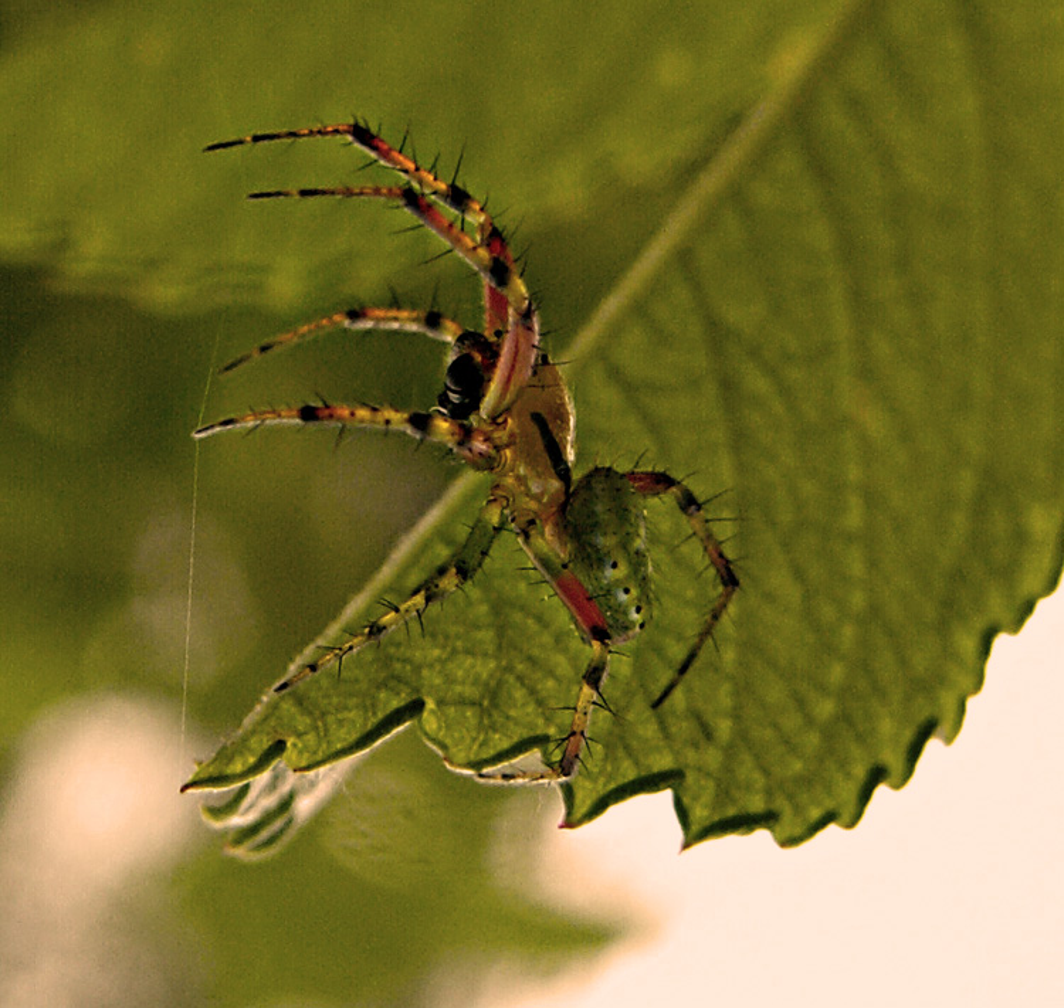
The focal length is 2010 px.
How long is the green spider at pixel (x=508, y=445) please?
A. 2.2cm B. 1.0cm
B
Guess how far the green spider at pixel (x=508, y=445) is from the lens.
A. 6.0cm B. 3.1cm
B
